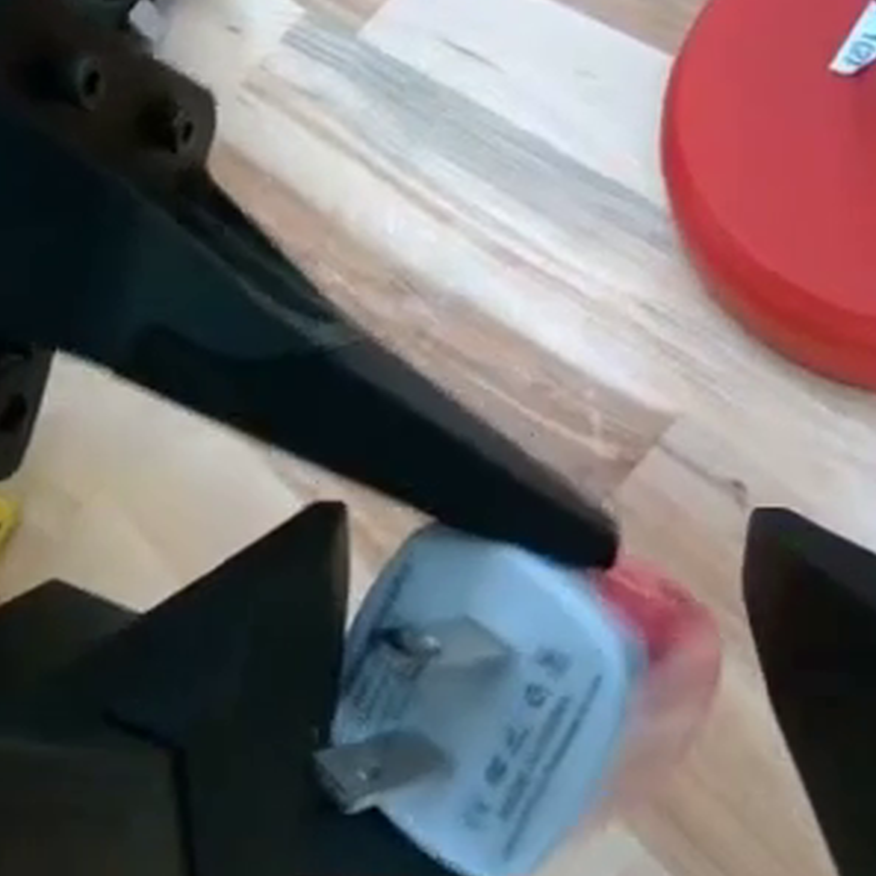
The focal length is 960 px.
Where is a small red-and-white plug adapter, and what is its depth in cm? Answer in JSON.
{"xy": [505, 691], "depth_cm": 9.0}
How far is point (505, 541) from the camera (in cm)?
9.5
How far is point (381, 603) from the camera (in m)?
0.10
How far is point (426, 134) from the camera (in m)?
0.31
